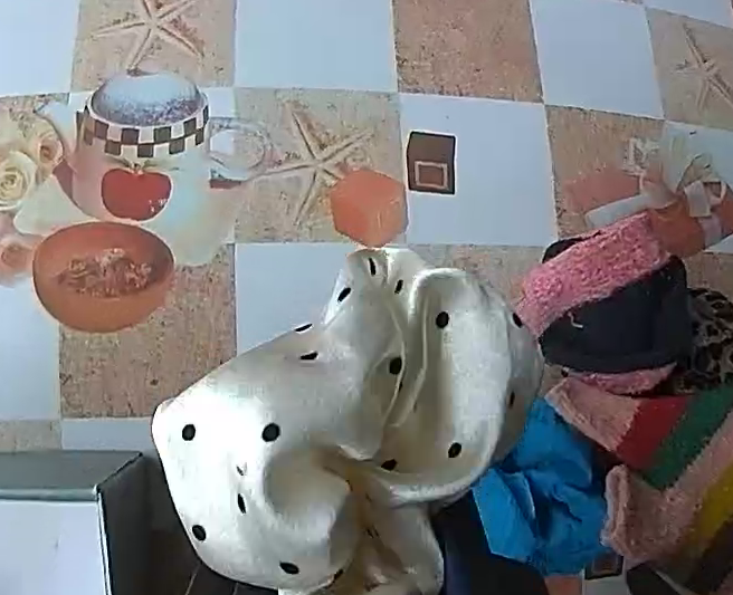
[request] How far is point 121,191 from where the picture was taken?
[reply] Approx. 24.2 centimeters.
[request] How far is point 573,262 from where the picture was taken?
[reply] Approx. 23.2 centimeters.
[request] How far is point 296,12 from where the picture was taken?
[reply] Approx. 26.5 centimeters.
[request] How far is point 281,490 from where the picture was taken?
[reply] Approx. 8.1 centimeters.
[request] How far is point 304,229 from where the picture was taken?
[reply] Approx. 25.5 centimeters.
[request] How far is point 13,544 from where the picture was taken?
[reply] Approx. 21.2 centimeters.
